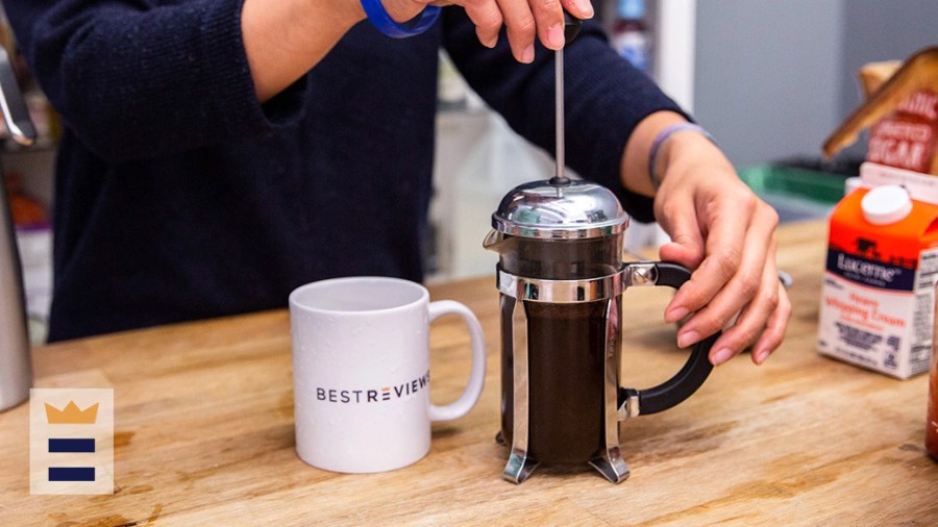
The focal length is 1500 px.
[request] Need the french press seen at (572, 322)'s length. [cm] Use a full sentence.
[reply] The overall length of the french press seen at (572, 322) works out to 25.2 centimetres.
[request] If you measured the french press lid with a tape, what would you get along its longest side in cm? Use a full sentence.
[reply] At full length, the french press lid measures close to 7.3 centimetres.
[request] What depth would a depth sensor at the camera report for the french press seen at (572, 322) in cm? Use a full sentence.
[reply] Measured from the camera, the french press seen at (572, 322) is 85.1 centimetres away.
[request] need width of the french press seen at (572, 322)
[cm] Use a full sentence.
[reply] From the image, the width of the french press seen at (572, 322) is estimated at 12.0 centimetres.
